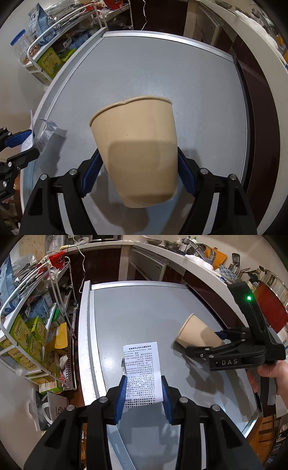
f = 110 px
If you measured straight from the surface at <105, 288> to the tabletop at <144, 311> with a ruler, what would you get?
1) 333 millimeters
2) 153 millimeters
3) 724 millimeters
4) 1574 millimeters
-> 2
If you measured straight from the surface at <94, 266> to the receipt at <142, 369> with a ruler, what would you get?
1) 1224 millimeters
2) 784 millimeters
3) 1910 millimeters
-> 1
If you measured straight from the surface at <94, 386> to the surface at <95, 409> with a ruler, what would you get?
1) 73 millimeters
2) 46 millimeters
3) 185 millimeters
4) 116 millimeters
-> 1
